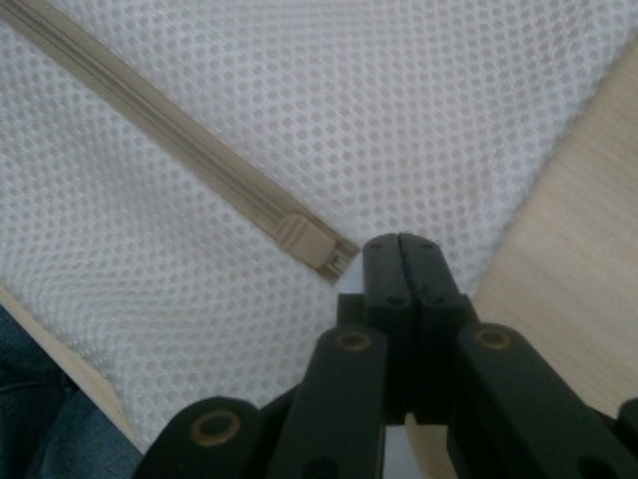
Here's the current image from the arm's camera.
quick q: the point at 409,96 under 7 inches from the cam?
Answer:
yes
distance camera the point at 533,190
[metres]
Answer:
0.115 metres from the camera.
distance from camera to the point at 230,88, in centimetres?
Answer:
Somewhere near 13.1 centimetres.
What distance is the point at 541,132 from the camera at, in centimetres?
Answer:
Close to 11.2 centimetres.
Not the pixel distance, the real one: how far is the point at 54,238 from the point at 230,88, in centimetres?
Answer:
My estimate is 7.0 centimetres.
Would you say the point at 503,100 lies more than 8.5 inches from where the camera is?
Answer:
no
